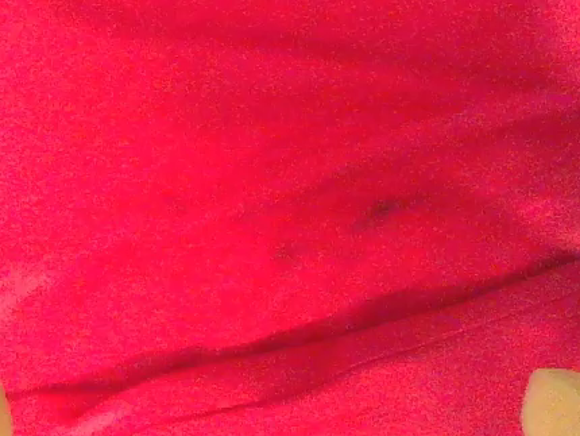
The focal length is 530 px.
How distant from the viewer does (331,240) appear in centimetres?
12.8

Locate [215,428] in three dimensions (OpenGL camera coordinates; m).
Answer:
(-0.021, -0.059, -0.149)

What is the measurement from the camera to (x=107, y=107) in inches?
5.12

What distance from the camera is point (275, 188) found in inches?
4.98

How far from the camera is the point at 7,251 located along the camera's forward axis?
0.496 ft

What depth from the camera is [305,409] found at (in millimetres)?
142

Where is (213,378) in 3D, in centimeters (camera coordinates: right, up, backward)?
(-2.1, -4.4, -14.5)

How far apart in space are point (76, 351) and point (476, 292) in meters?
0.114

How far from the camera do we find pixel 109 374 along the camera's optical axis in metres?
0.155

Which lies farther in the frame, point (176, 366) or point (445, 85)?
point (176, 366)

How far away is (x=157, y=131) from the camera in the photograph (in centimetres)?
12.9

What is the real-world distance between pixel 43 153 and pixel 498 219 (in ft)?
0.378

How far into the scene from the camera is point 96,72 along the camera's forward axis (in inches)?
5.02

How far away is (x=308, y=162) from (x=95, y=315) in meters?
0.078

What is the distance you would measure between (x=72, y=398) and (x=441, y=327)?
11.1cm

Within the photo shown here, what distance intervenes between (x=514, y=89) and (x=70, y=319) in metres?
0.132

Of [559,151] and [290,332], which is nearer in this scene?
[559,151]

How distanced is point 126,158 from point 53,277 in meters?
0.045

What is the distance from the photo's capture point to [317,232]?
0.128m

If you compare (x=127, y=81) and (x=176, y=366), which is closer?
(x=127, y=81)

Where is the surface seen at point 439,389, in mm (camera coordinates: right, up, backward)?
(37, -42, -133)
